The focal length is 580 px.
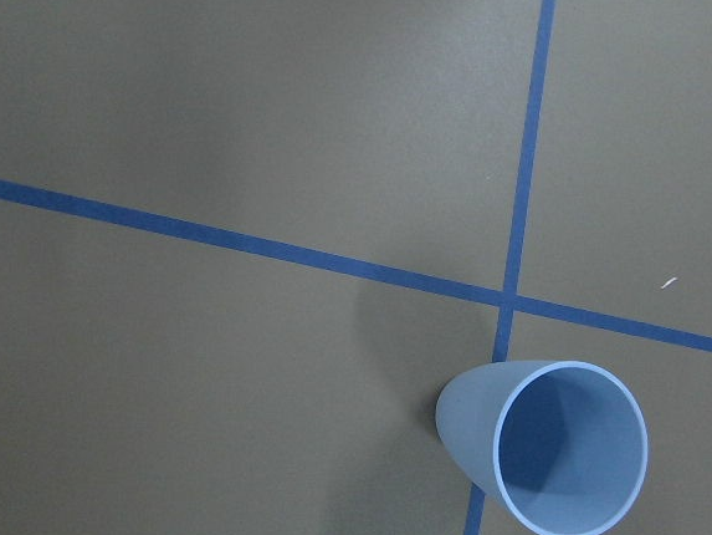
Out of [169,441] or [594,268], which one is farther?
[594,268]

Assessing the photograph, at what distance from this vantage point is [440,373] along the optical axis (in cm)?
35.5

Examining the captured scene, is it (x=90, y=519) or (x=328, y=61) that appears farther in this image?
(x=328, y=61)

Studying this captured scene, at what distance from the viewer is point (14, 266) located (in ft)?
1.003

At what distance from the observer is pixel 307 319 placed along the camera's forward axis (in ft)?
1.111

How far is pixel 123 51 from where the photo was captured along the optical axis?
327 mm

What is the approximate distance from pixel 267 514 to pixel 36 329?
160 mm

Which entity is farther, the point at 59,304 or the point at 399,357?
the point at 399,357

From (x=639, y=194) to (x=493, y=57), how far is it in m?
0.138

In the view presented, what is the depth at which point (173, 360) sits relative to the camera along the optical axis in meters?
0.320

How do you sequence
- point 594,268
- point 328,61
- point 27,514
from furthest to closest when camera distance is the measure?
1. point 594,268
2. point 328,61
3. point 27,514

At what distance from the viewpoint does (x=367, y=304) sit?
348mm

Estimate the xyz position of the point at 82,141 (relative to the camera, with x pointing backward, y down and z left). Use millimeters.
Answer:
(-319, -69, 149)

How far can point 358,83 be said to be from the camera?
0.358 meters

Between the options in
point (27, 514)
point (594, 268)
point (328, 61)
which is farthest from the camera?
point (594, 268)

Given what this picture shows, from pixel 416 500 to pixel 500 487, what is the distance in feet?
0.365

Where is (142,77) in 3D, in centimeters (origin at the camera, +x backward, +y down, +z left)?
(-32.9, -10.7, 12.0)

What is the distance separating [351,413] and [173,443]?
0.328 ft

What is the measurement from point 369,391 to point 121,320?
145 millimetres

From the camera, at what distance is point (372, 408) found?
34.3 centimetres

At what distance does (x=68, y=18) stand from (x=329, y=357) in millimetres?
239

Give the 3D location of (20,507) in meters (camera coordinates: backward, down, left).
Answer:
(-0.296, 0.123, 0.172)

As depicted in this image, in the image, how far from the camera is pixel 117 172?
0.321 meters
